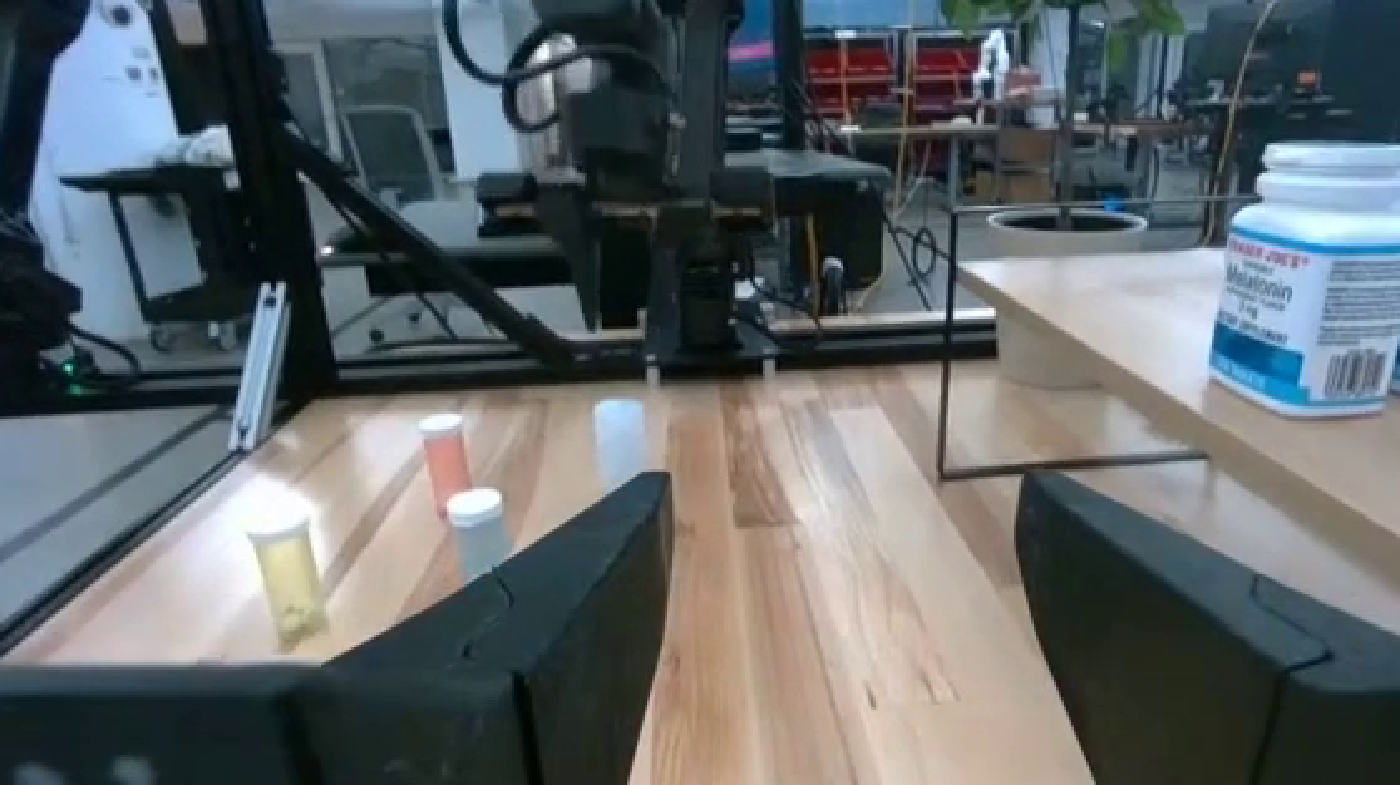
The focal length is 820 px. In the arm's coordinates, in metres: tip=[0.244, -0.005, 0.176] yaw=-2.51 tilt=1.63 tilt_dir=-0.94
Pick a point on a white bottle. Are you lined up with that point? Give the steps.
White bottle: at (1323, 249)
Spot straight below the gripper: below the image
Gap right in the image: about 0.154 m
Gap up in the image: about 0.143 m
Image right, in the arm's axes = (cos(yaw), sin(yaw)) = (cos(-2.51), sin(-2.51)) = (-0.807, -0.590)
Image up, in the arm's axes = (-sin(yaw), cos(yaw)) = (0.590, -0.807)
Move = gap right * image right + gap up * image up = 0.154 * (-0.807, -0.590) + 0.143 * (0.590, -0.807) = (-0.040, -0.206) m
Target = tip + move = (0.244, -0.005) + (-0.040, -0.206) = (0.204, -0.211) m
Distance to move = sqrt((-0.040)^2 + (-0.206)^2) = 0.210 m
Lined up (within 0.02 m)? 0.210 >= 0.02, so no
